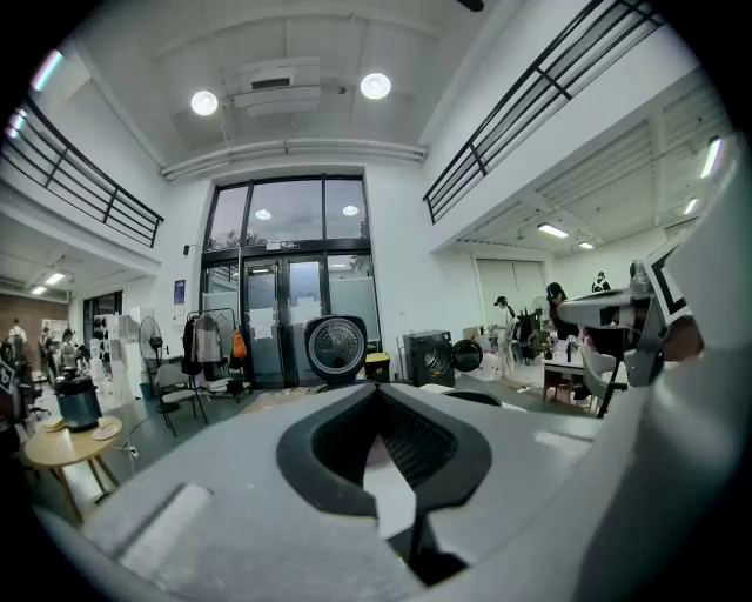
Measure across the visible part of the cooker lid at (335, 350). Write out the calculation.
Physical size: about 24.8 cm
Endpoints: (306, 350), (366, 350)
Size in pixels = 366 - 306 = 60 px
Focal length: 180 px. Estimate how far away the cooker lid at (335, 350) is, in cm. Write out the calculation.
Depth = focal length * physical size / size in pixels = 180 * 24.8 / 60 = 74.4 cm
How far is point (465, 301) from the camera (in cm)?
353.9
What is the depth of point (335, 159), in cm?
325.6
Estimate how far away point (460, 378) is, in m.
2.629
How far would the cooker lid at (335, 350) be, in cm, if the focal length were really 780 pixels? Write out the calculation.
Depth = focal length * physical size / size in pixels = 780 * 24.8 / 60 = 322.4 cm
